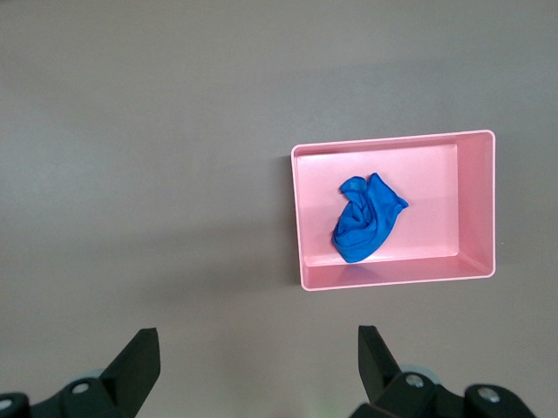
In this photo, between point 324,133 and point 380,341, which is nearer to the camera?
point 380,341

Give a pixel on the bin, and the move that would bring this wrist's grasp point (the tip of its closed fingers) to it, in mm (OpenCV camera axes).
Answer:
(475, 199), offset (347, -78, 415)

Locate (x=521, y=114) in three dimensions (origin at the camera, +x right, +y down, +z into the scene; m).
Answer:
(0.434, -0.173, 0.603)

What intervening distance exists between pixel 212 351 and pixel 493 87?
2.400ft

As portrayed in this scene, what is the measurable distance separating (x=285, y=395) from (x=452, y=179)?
0.55 meters

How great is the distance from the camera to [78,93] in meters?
0.62

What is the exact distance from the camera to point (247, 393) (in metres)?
0.70

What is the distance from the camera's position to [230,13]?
589 millimetres

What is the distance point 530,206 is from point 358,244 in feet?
1.09

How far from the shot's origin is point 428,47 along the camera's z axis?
590 millimetres

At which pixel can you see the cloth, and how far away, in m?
[366, 218], 0.619 m

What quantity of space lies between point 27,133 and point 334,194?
23.22 inches

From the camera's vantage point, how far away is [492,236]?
21.50 inches

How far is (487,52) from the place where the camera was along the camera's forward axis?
58.8cm

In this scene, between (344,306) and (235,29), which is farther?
(344,306)

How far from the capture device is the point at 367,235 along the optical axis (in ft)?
2.02

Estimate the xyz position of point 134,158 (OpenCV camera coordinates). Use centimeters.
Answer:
(-27.5, -9.7, 63.1)

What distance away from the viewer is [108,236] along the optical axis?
2.147 feet

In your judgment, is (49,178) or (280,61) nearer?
(280,61)
